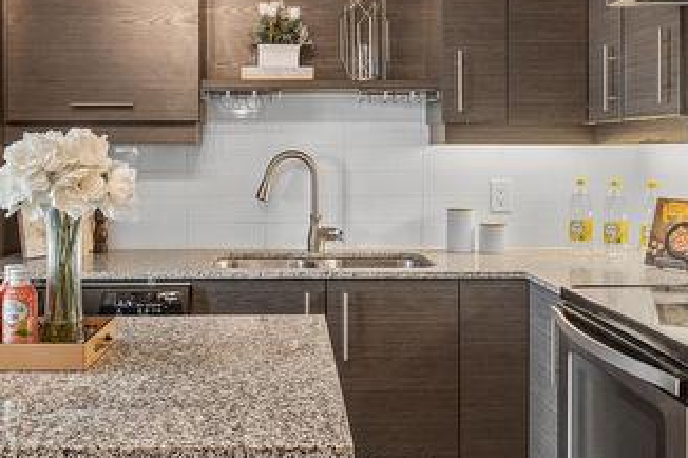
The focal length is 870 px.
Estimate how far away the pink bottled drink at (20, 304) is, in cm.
151.6
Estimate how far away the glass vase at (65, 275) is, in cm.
154.7
